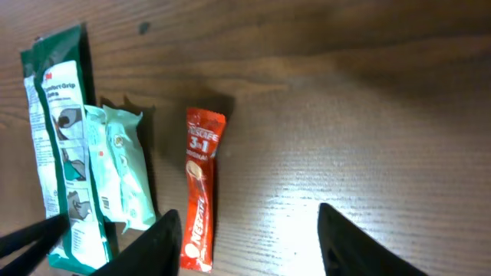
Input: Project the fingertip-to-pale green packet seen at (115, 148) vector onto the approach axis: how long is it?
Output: about 0.134 m
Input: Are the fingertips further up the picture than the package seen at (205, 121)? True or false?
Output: false
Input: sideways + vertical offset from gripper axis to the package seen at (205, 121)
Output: left by 0.030 m / up by 0.001 m
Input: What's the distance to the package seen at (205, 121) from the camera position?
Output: about 0.195 m
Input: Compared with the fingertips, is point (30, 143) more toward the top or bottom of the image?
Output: top
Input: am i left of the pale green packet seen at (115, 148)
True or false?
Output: false
